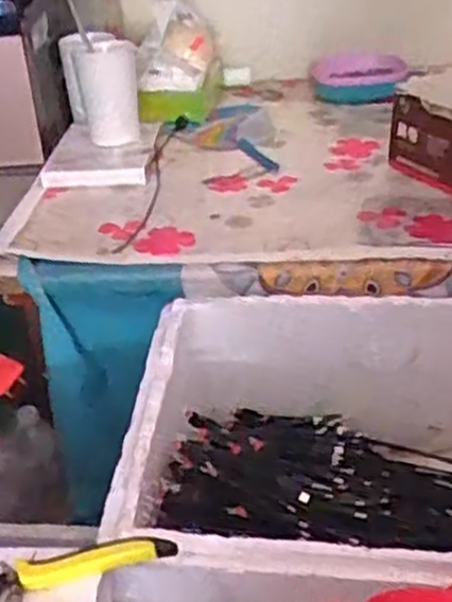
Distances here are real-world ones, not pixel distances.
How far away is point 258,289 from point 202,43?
473mm

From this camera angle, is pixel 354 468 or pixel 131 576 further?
pixel 354 468

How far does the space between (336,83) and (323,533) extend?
2.441ft

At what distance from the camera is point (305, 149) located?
1.05 metres

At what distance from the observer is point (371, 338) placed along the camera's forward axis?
2.682 feet

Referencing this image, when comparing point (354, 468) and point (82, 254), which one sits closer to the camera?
point (354, 468)

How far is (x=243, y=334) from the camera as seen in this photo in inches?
32.73

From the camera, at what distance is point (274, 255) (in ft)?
2.73

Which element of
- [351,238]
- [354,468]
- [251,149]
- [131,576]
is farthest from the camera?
[251,149]

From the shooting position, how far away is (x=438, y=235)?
0.84 m

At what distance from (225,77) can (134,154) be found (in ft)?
0.89

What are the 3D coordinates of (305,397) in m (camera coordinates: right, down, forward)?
(0.081, 0.101, 0.861)

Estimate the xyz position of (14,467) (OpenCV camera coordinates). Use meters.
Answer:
(-0.294, 0.232, 1.126)

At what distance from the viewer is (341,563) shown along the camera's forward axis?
1.792ft

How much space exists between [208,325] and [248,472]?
0.21 meters

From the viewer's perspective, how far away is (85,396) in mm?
898

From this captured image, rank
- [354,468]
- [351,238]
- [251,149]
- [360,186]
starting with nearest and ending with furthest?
[354,468]
[351,238]
[360,186]
[251,149]

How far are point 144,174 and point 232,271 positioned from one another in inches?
9.25

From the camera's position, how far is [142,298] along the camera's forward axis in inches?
32.65

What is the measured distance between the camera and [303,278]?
807 mm

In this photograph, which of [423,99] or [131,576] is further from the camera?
[423,99]

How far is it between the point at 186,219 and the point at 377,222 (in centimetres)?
20.0

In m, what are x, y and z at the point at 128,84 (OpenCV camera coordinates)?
(-0.125, -0.276, 1.068)
